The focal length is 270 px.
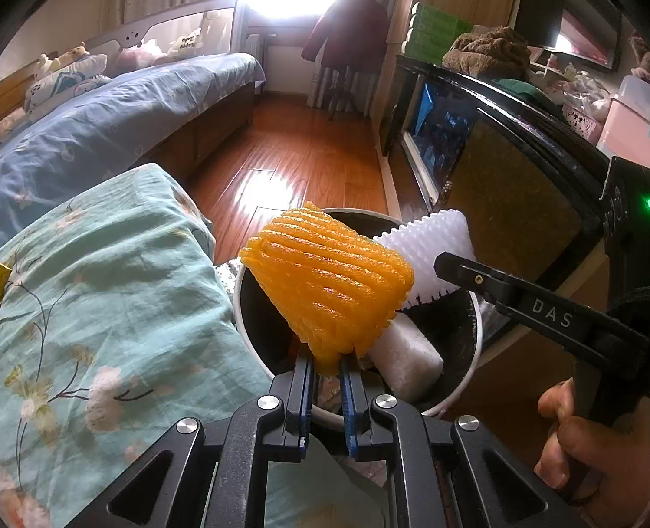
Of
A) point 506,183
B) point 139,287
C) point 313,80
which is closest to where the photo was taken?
point 139,287

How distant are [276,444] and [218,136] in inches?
56.99

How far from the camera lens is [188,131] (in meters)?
0.899

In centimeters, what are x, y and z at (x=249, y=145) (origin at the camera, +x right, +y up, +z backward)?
(-43.3, 69.1, -145.4)

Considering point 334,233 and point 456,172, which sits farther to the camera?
point 456,172

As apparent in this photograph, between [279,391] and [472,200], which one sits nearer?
[279,391]

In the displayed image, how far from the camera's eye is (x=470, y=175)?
0.482 metres

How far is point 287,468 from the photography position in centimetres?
11.4

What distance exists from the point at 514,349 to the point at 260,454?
18.29 inches

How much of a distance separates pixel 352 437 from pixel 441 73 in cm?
89.4

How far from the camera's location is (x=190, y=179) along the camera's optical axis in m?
1.179

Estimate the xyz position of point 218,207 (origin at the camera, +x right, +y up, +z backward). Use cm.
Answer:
(-44.1, 24.0, -107.0)

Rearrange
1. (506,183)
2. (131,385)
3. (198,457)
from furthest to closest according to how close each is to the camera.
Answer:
1. (506,183)
2. (131,385)
3. (198,457)

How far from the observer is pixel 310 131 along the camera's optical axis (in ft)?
5.560

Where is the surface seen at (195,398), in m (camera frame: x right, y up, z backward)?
(-0.074, -0.075, -0.129)

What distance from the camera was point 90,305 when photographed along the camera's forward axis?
0.153 meters

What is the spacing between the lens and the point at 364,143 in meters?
1.686

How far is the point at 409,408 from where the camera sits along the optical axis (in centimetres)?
7.3

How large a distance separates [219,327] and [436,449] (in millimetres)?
141

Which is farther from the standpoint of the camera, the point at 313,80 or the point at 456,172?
the point at 313,80

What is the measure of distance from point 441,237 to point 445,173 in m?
0.542

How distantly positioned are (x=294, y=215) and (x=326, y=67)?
2161mm

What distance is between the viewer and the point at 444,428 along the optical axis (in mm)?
67
